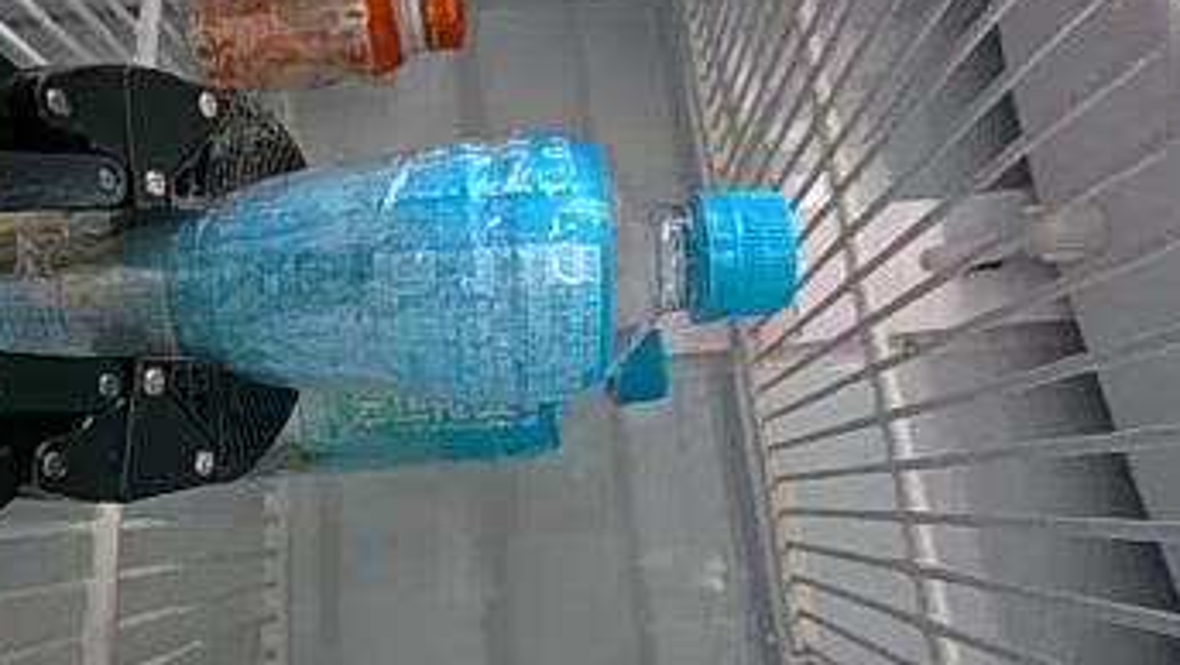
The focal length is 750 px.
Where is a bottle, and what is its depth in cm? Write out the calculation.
Location: (307, 18)
Endpoints: (190, 20), (464, 20)
Apparent size = 464 - 190 = 274 px
True size ~ 12.7 cm
Distance from the camera = focal length * true size / apparent size = 750 * 12.7 / 274 = 34.8 cm
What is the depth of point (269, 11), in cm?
34.4
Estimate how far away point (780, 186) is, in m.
0.351
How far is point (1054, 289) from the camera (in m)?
0.170
